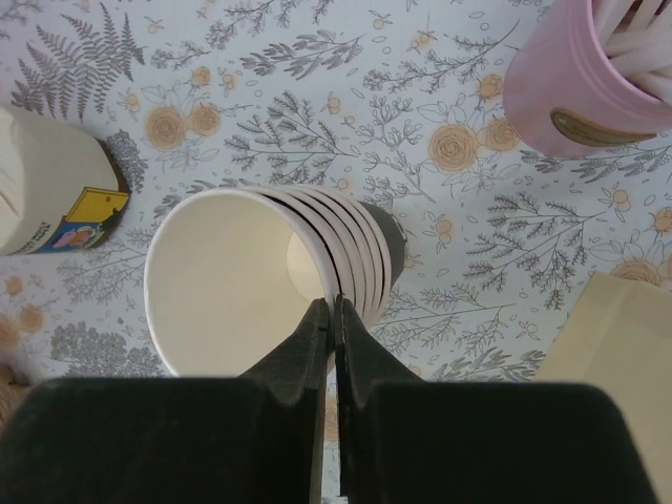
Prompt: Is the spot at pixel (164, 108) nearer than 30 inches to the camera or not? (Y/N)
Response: Y

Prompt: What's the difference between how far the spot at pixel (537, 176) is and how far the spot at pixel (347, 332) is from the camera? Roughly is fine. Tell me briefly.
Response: 9 inches behind.

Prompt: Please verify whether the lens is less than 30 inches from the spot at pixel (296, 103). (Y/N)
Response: Y

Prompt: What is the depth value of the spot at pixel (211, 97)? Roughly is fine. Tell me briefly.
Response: Depth: 15 inches.

